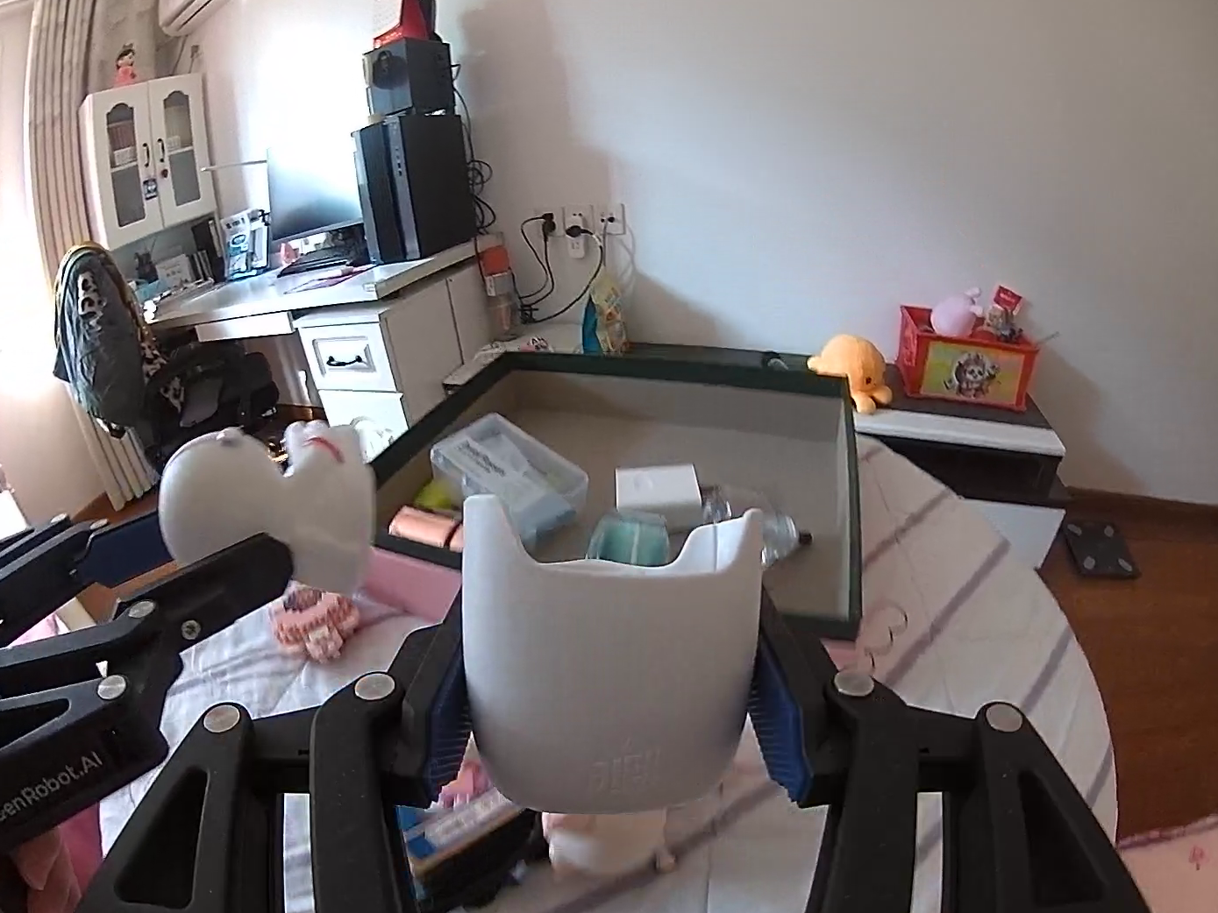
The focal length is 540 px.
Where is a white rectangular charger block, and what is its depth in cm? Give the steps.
Location: (665, 490)
Endpoints: (615, 501), (700, 496)
Size in the image = sqrt((700 - 615)^2 + (501 - 496)^2) = 85 px
Actual size ≈ 5.0 cm
Depth = focal length * actual size / size in the image = 540 * 5.0 / 85 = 31.8 cm
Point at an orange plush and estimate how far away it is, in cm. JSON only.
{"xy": [855, 359], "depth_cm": 106.0}
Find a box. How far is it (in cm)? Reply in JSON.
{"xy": [977, 371], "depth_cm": 103.3}
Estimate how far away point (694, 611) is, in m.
0.084
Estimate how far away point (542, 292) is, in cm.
150.4
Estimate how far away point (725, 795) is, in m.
0.180
